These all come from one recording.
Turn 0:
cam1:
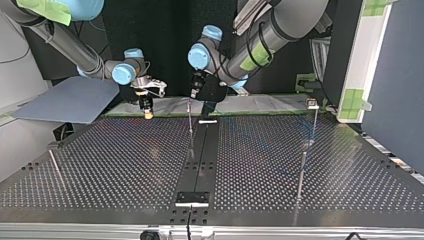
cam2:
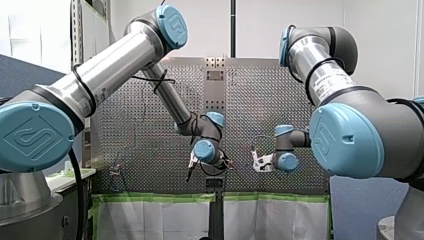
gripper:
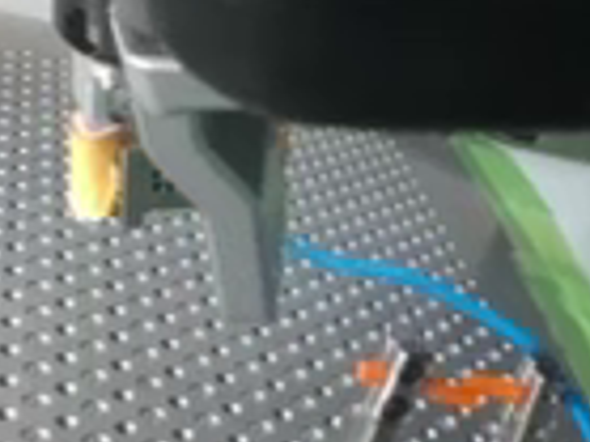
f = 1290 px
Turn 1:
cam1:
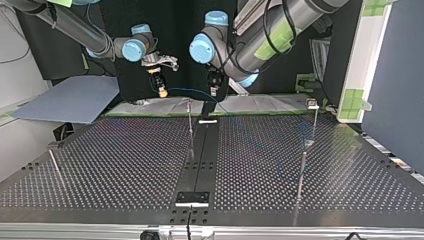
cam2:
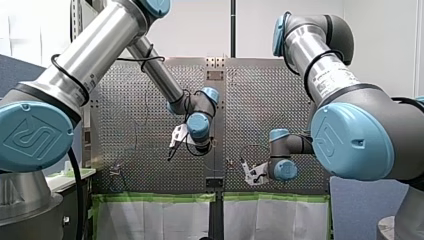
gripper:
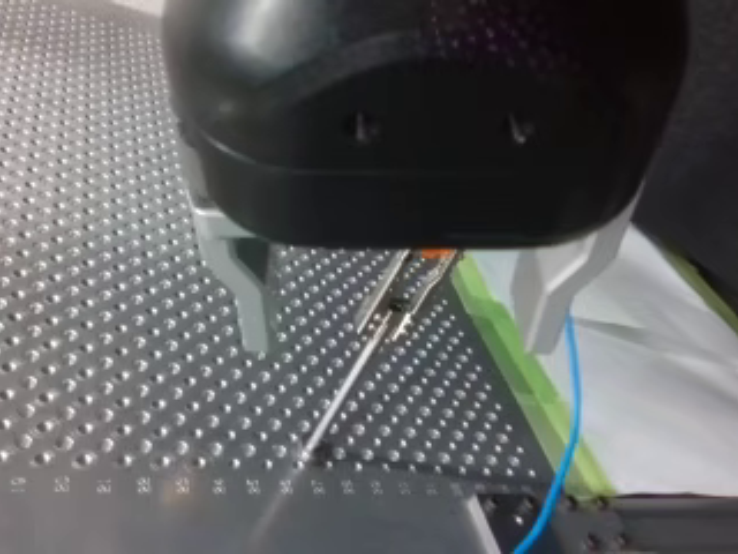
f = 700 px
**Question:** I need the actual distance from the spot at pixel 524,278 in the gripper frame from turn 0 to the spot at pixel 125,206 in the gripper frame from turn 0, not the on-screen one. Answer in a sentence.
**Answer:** The spot at pixel 524,278 in the gripper frame from turn 0 and the spot at pixel 125,206 in the gripper frame from turn 0 sit about 13.3 inches from each other.

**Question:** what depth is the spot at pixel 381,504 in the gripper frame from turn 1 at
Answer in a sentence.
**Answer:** From the lens, the spot at pixel 381,504 in the gripper frame from turn 1 is about 16.5 inches away.

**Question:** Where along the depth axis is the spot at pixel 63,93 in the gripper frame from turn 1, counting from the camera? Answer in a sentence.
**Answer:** From where the picture was taken, the spot at pixel 63,93 in the gripper frame from turn 1 is about 24.7 inches away.

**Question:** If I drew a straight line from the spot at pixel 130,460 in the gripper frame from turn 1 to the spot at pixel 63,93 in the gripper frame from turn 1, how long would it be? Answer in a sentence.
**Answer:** A string stretched from the spot at pixel 130,460 in the gripper frame from turn 1 to the spot at pixel 63,93 in the gripper frame from turn 1 would measure 15.6 inches.

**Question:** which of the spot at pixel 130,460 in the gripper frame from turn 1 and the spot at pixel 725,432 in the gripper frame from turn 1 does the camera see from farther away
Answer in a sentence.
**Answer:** Depth comparison of the spot at pixel 130,460 in the gripper frame from turn 1 and the spot at pixel 725,432 in the gripper frame from turn 1: the farther is the spot at pixel 725,432 in the gripper frame from turn 1.

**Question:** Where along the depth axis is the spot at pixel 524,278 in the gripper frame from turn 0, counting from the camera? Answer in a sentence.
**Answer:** Seen from the camera, the spot at pixel 524,278 in the gripper frame from turn 0 lies at a depth of 26.4 inches.

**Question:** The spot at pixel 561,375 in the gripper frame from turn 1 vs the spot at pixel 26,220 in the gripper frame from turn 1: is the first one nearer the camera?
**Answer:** No

